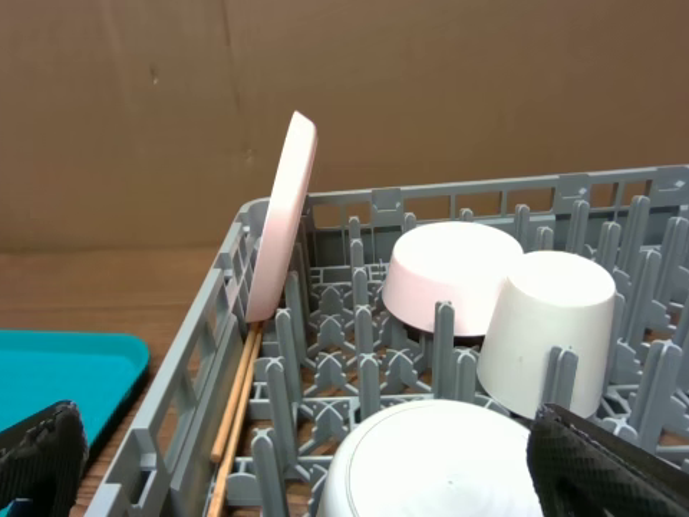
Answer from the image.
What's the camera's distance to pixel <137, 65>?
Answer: 54.7 cm
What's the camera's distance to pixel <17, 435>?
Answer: 7.1 cm
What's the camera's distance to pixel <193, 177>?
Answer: 60.6 cm
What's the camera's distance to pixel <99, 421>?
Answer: 34.4 cm
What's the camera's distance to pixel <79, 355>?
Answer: 42.5 cm
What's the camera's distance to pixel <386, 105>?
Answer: 55.8 cm
